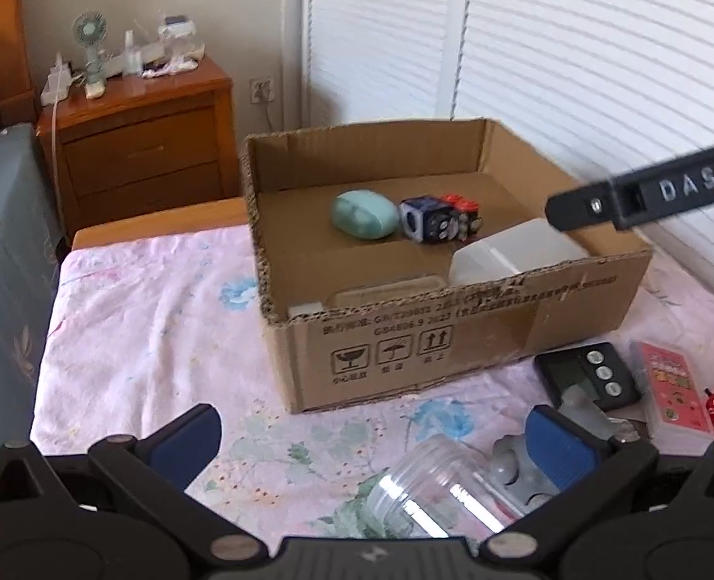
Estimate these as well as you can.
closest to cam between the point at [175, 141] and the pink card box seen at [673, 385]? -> the pink card box seen at [673, 385]
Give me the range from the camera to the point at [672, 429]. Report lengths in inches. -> ~9.2 in
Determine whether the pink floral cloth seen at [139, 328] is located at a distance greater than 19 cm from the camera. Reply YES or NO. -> YES
